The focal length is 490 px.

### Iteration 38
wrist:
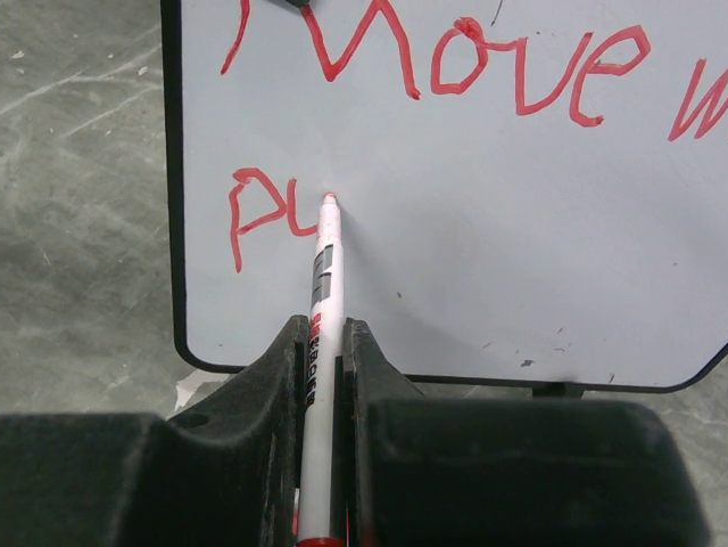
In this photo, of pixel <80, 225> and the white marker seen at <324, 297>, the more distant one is pixel <80, 225>.

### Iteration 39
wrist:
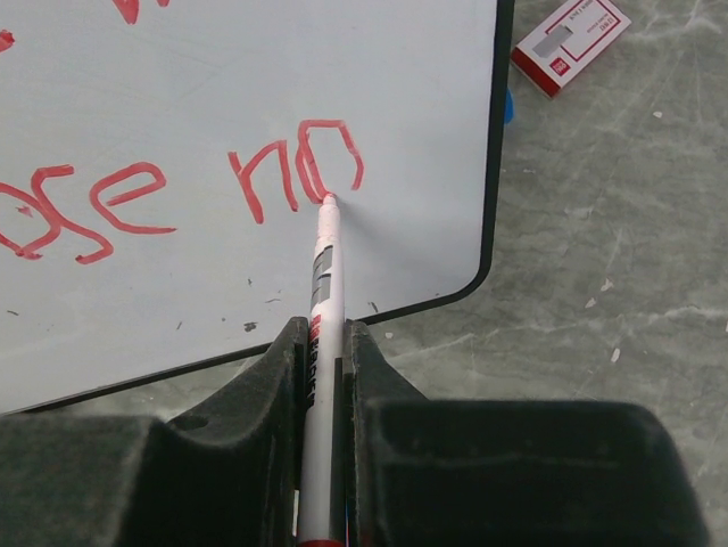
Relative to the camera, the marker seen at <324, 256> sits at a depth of 16.0cm.

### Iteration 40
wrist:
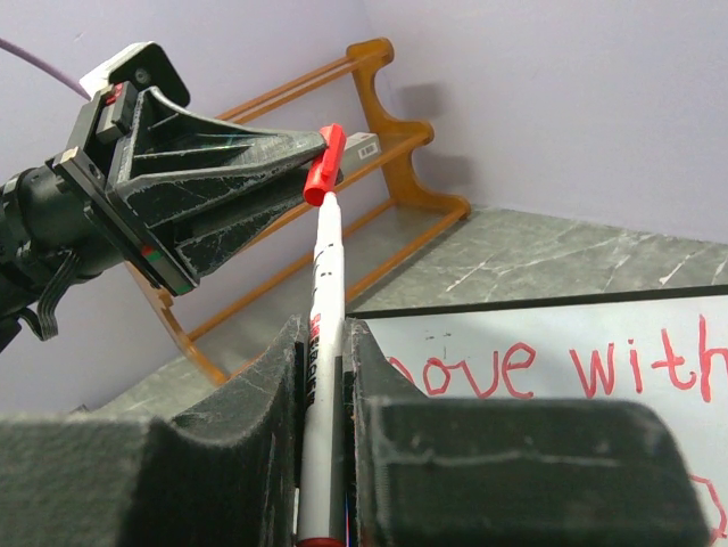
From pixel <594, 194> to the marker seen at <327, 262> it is 64.2cm.
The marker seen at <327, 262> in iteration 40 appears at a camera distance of 16.0cm.

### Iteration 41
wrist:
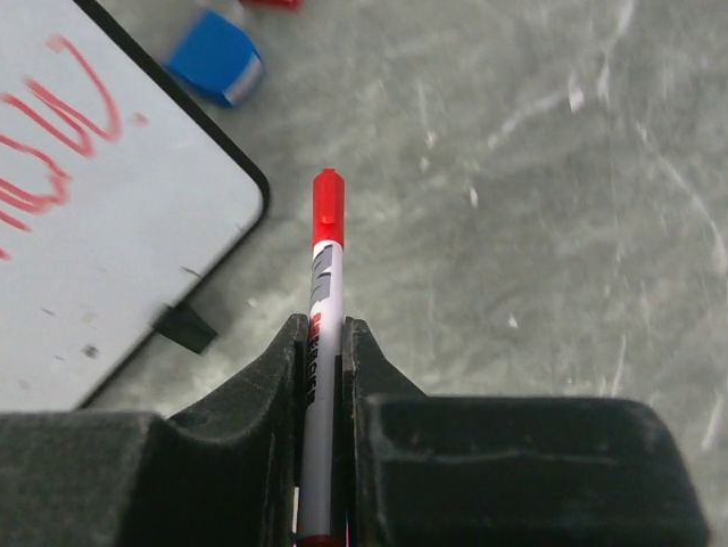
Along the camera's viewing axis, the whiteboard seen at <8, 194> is 18.3cm out.
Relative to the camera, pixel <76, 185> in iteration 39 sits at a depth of 16.1cm.
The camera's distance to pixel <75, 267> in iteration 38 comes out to 26.2cm.
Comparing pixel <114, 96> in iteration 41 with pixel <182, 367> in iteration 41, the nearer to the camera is pixel <114, 96> in iteration 41.
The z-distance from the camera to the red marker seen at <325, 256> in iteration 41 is 16.2cm.
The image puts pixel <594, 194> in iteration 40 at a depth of 69.8cm.
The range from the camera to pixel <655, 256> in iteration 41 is 24.1cm.
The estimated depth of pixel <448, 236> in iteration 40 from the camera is 81.4cm.
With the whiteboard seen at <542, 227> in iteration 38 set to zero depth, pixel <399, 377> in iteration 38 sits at -11.6cm.
